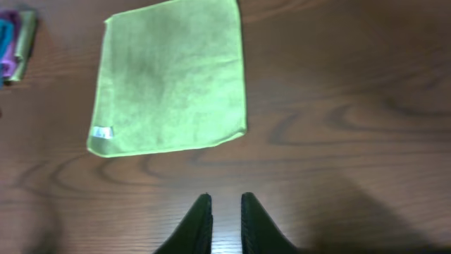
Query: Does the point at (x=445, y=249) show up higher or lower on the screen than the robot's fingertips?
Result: In the 2D image, the point at (x=445, y=249) appears lower than the robot's fingertips.
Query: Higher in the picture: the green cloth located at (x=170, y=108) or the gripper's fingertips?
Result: In the picture, the green cloth located at (x=170, y=108) appears higher than the gripper's fingertips.
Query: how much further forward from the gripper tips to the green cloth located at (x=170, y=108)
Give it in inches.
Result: That'd be 12.6 in.
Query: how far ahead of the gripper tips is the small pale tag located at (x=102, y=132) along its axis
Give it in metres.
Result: Still 0.325 m.
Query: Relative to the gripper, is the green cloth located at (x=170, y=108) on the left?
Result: Yes.
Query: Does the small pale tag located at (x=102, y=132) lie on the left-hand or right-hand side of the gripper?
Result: It's left for the small pale tag located at (x=102, y=132).
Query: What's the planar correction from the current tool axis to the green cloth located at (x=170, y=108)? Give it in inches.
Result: Aligning the claw with the green cloth located at (x=170, y=108) in the gripper frame takes 3.9 in to the left and 2.9 in down.
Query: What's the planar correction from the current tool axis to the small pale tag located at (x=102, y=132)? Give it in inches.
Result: The in-plane displacement from the gripper axis to the small pale tag located at (x=102, y=132) amounts to 9.4 in to the left and 5.0 in down.
